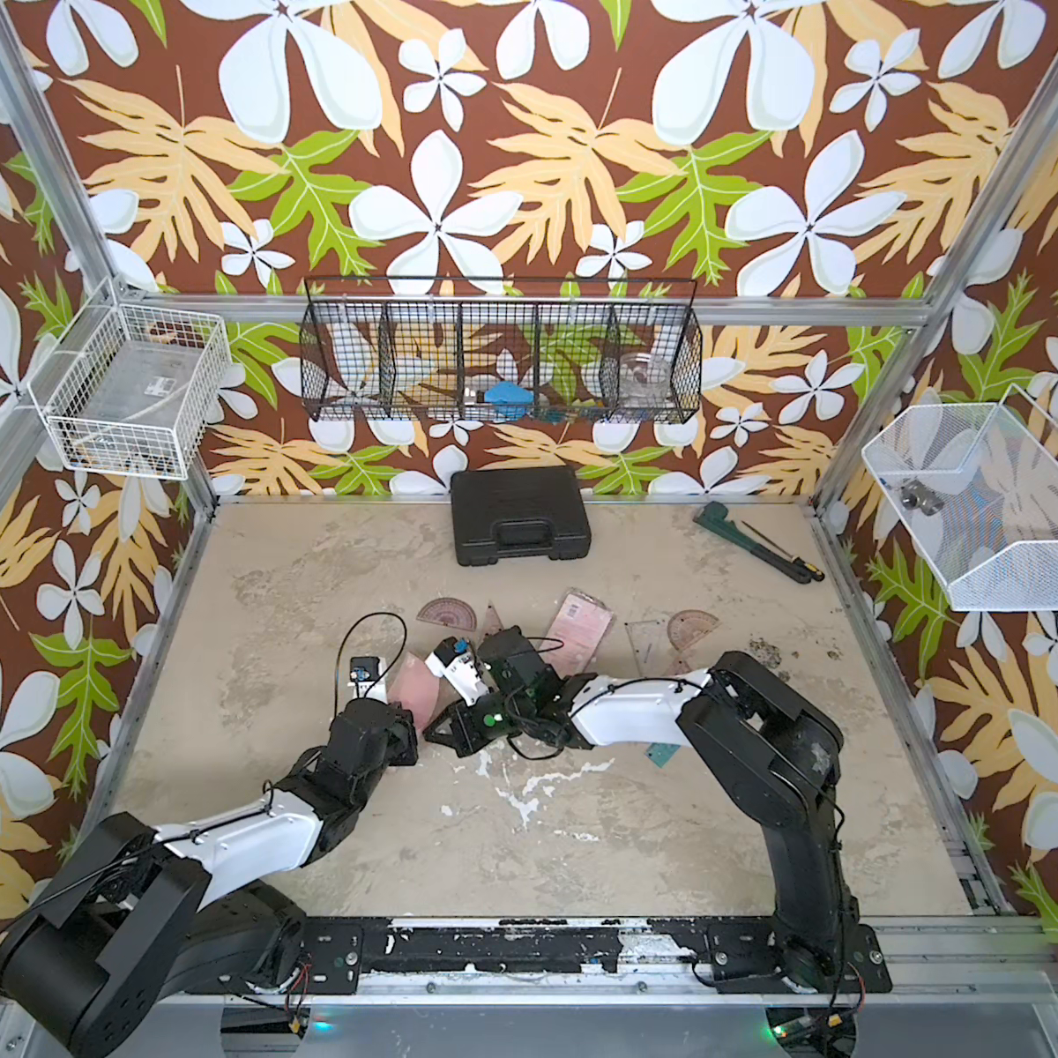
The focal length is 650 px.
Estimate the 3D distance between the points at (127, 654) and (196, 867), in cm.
66.9
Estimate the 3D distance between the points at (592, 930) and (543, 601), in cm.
48.5
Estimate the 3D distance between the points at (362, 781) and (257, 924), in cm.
16.2
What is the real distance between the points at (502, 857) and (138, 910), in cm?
49.7
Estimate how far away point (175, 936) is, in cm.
44.2
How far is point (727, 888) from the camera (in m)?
0.82
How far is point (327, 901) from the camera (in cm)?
80.2
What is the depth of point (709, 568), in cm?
113.6
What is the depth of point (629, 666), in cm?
100.9
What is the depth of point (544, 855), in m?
0.83
